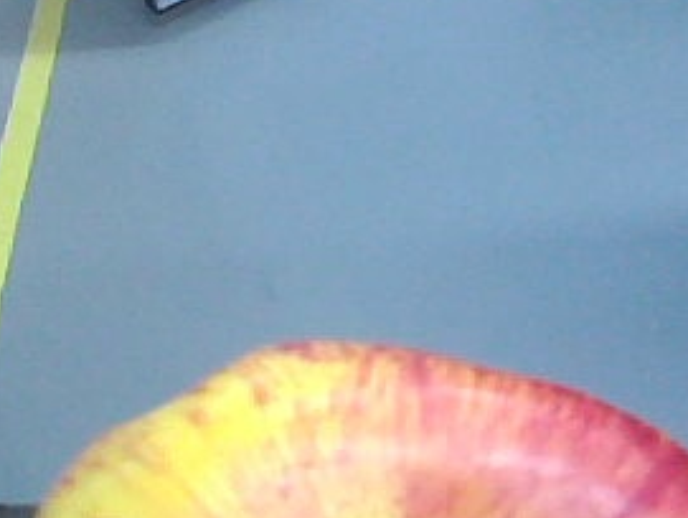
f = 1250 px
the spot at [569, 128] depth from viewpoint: 1.86 metres
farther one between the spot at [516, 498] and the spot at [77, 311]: the spot at [77, 311]
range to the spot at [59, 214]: 1.84 metres
